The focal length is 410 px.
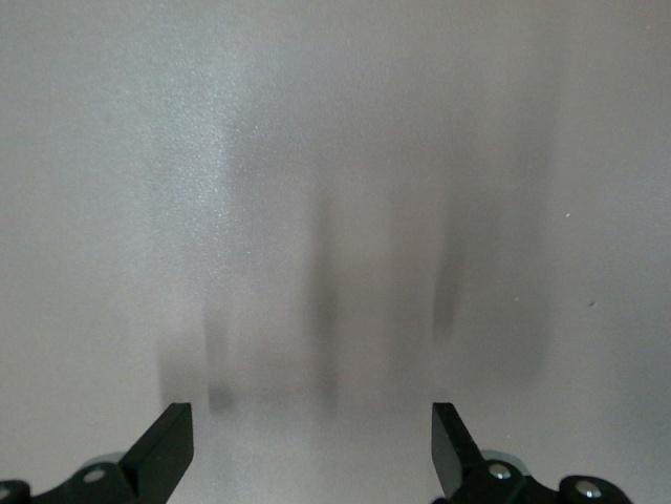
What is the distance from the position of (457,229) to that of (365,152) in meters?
0.048

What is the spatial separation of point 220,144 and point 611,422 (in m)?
0.204

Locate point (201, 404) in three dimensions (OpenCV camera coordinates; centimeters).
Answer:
(-5.6, 6.1, 16.6)

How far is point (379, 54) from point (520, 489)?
0.479 feet

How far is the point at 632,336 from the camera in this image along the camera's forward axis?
0.174m

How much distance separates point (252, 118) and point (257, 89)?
0.010 m

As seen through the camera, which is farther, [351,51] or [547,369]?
[547,369]

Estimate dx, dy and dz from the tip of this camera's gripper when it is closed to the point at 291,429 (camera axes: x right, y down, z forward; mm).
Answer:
(-9, 10, 5)

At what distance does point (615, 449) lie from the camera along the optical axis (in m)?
0.181

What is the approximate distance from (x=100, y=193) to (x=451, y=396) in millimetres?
162

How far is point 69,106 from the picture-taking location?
147 mm

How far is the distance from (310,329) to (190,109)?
0.096 metres

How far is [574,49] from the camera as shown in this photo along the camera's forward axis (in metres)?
0.156

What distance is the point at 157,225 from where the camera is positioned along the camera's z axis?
155 mm

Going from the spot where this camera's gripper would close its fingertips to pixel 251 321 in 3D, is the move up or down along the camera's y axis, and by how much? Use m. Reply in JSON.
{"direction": "up", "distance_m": 0.036}

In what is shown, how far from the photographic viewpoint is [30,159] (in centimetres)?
14.9

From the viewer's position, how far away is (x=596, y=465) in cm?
18.1

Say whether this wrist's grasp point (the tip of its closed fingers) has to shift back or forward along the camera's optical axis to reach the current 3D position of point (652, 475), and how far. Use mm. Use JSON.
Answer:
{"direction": "forward", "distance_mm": 19}

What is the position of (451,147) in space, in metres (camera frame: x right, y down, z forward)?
(0.044, -0.042, 0.158)

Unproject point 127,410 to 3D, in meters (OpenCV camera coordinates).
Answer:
(-0.086, 0.062, 0.164)

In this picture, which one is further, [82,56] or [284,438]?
[284,438]

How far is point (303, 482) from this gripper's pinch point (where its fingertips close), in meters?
0.036

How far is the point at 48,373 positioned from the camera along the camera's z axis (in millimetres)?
160

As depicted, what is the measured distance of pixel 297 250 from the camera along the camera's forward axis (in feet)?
0.524
